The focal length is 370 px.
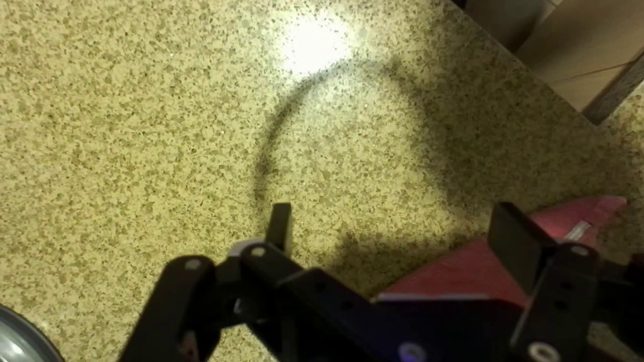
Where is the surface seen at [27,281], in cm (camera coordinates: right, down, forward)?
(-31.8, 10.7, 39.6)

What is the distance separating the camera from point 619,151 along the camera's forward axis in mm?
338

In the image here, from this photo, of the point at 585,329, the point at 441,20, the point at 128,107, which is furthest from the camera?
the point at 128,107

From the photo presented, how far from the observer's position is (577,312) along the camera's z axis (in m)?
0.083

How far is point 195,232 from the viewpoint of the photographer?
37.6 cm

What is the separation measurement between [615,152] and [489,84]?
130mm

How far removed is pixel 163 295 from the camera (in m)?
0.094

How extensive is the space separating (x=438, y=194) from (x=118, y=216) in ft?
1.059

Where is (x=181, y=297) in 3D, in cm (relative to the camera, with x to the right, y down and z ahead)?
(-3.6, 2.9, 9.3)

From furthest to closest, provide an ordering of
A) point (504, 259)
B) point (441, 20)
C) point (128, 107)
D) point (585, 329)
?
point (128, 107) > point (441, 20) > point (504, 259) > point (585, 329)

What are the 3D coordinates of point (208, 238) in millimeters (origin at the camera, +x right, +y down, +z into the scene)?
(-118, 57, 376)

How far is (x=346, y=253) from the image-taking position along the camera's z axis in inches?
14.46

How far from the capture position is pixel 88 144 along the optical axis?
14.69 inches

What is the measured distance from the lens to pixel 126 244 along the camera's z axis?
383mm

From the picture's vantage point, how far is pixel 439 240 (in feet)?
1.180

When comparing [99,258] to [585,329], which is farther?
[99,258]

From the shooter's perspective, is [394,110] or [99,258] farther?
[99,258]

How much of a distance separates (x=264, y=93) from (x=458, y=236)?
233 millimetres

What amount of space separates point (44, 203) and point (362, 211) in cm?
32.9

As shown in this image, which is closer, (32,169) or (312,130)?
(312,130)

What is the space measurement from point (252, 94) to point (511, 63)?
0.241m

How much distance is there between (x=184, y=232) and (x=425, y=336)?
34.3 centimetres

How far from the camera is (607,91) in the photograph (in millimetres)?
355
